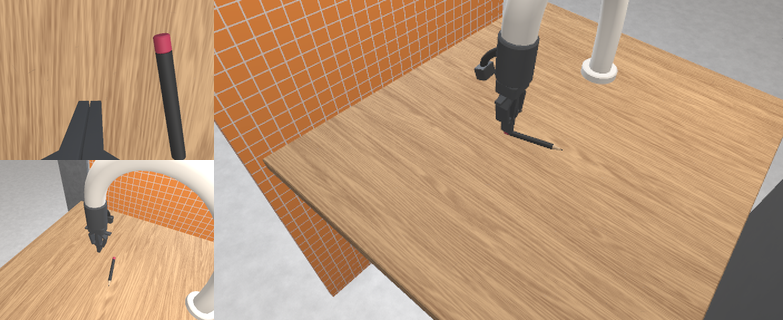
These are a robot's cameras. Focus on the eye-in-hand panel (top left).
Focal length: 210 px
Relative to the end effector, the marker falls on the right.
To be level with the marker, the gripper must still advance 0.05 meters.
